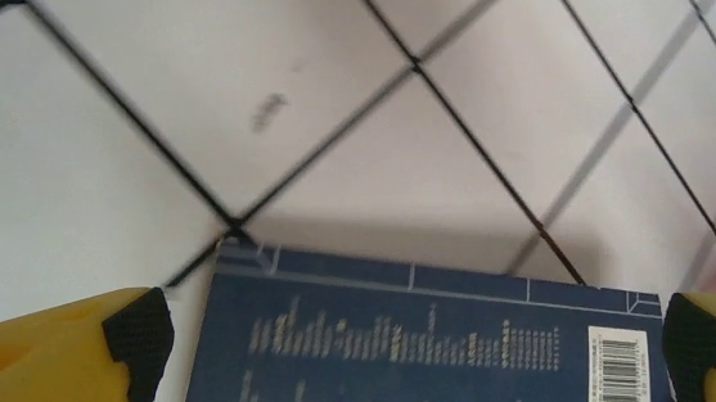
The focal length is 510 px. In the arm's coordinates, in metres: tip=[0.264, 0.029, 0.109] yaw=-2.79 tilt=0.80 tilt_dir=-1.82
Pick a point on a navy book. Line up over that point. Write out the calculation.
Navy book: at (322, 346)
Going straight down, the gripper lands at: (283, 274)
Offset right in the picture ~ 0.013 m
Offset up in the picture ~ -0.024 m
Picture right, in the arm's axes = (cos(yaw), sin(yaw)) = (cos(-2.79), sin(-2.79)) = (-0.939, -0.344)
Picture up, in the arm's axes = (-sin(yaw), cos(yaw)) = (0.344, -0.939)
Move = offset right * picture right + offset up * picture up = 0.013 * (-0.939, -0.344) + (-0.024) * (0.344, -0.939) = (-0.020, 0.018) m
Goal = tip + move = (0.264, 0.029) + (-0.020, 0.018) = (0.244, 0.047) m
Length of the move = sqrt((-0.020)**2 + 0.018**2) = 0.027 m
Lined up to begin with (within 0.02 m)? 0.027 >= 0.02, so no
